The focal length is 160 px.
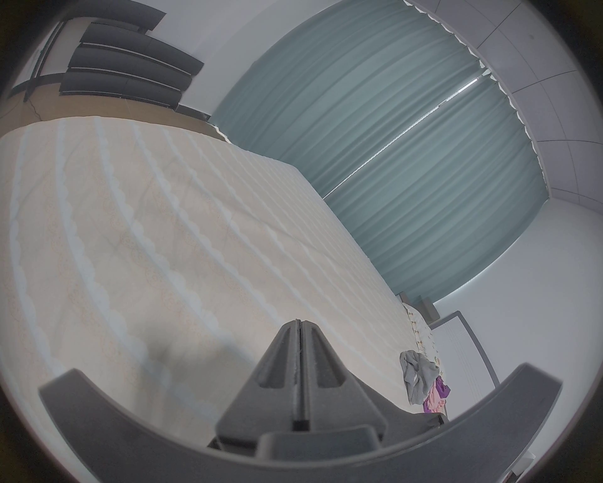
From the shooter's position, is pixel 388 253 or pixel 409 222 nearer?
pixel 409 222

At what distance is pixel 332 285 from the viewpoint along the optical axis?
0.45 meters

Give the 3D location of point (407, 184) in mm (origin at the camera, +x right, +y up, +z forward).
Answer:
(943, 507, 1247)

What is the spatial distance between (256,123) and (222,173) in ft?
5.07

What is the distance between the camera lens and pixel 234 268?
0.24m

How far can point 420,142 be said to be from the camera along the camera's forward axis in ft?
3.57

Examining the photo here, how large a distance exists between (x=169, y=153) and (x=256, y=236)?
0.833 ft

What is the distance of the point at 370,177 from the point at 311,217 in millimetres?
979

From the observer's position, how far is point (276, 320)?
0.23 meters

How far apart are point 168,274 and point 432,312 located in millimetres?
2127

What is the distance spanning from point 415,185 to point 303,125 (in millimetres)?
1162

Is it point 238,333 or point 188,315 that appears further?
point 238,333

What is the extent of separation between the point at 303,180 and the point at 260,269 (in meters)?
0.96

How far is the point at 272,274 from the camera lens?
0.29 m

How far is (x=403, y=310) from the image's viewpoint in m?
1.16

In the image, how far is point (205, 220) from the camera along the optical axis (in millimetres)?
243

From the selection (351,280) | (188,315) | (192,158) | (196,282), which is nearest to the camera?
(188,315)

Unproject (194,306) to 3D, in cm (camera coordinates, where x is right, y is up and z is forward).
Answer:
(-11.9, -7.4, 15.7)

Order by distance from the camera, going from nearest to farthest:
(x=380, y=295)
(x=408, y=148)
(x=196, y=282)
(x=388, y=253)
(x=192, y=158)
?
(x=196, y=282), (x=192, y=158), (x=380, y=295), (x=408, y=148), (x=388, y=253)

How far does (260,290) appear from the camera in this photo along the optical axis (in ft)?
0.82

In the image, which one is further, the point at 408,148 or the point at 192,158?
the point at 408,148

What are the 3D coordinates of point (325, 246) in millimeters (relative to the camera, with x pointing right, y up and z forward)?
(94, -19, 609)

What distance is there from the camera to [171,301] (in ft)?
0.46
